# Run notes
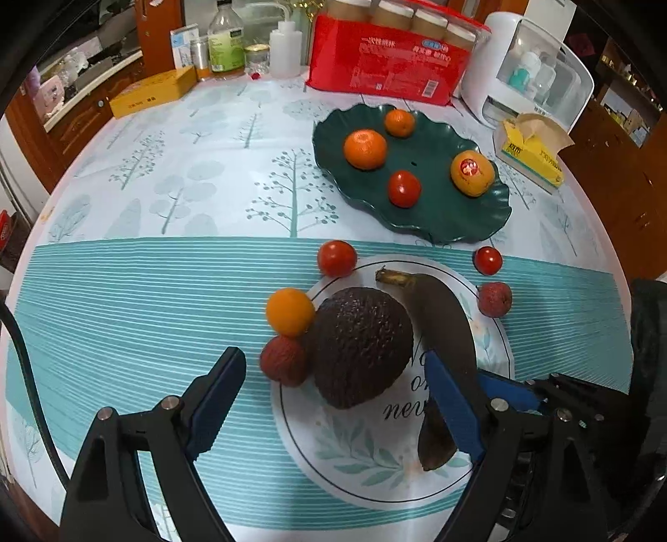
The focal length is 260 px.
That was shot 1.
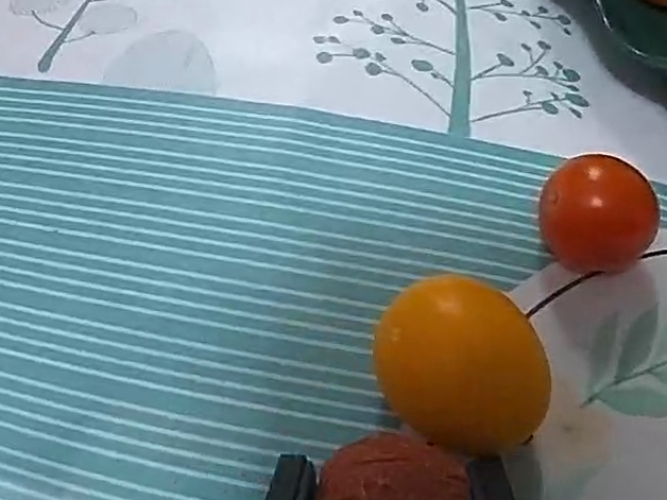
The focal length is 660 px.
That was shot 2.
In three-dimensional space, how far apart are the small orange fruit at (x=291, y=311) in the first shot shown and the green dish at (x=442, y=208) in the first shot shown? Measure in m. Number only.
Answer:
0.19
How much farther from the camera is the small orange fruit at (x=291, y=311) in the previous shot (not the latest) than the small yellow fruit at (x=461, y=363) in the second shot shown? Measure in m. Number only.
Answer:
0.04
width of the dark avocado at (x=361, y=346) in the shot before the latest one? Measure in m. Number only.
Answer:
0.06
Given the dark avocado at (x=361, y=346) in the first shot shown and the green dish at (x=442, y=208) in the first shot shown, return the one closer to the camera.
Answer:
dark avocado
